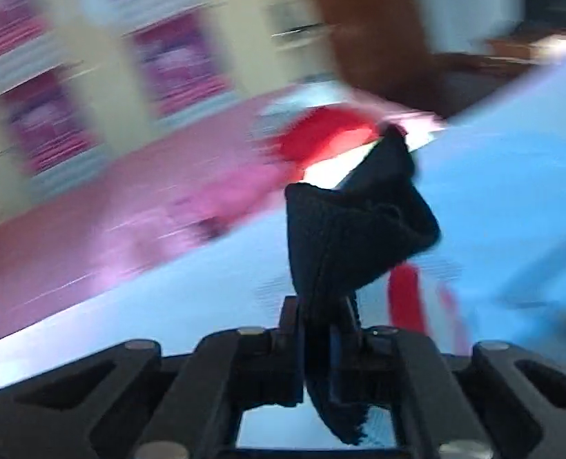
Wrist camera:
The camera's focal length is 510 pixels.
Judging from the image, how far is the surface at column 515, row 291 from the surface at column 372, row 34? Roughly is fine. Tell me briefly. 3.2 meters or so.
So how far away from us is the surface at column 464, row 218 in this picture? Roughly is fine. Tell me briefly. Somewhere near 0.4 meters.
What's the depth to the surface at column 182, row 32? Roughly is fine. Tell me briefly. Roughly 2.4 meters from the viewpoint.
